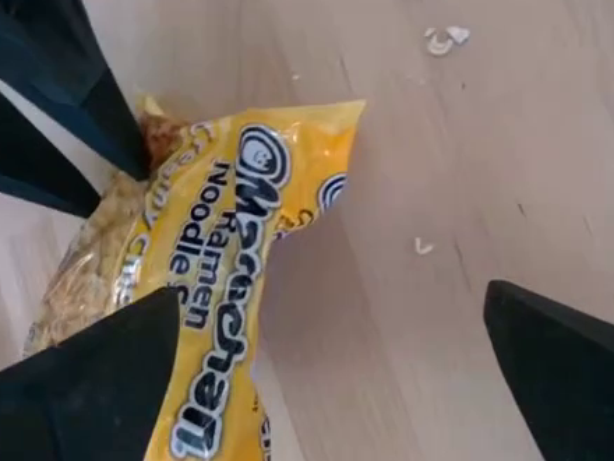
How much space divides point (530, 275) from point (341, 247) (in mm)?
65

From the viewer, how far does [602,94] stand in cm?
14.4

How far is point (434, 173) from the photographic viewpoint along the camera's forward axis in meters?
0.161

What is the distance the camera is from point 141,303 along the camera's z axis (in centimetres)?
9.2

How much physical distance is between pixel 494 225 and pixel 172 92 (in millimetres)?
140

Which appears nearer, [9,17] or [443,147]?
[9,17]

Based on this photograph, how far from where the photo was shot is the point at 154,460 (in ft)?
0.402

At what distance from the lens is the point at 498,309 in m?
0.104

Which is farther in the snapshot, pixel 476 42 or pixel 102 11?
pixel 102 11

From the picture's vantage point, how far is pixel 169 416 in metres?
0.123

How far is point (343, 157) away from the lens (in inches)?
5.99

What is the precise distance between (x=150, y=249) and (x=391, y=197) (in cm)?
8.6

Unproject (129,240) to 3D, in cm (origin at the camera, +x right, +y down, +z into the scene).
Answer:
(-6.1, 0.4, 15.3)

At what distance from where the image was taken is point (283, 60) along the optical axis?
0.178 meters

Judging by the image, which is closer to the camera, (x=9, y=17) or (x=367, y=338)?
(x=9, y=17)

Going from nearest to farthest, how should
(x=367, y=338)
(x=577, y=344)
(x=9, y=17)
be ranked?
(x=577, y=344) → (x=9, y=17) → (x=367, y=338)

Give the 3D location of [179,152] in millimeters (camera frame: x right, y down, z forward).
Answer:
(-44, -27, 157)

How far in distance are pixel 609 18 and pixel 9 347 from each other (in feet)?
0.963

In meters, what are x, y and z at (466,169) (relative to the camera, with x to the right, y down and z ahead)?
(0.055, -0.021, 0.158)

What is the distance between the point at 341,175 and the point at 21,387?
0.370 feet

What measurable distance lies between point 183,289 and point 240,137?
0.050m

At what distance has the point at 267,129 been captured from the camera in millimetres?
142

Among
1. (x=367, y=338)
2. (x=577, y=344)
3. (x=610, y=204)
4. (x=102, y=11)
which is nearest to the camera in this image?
(x=577, y=344)
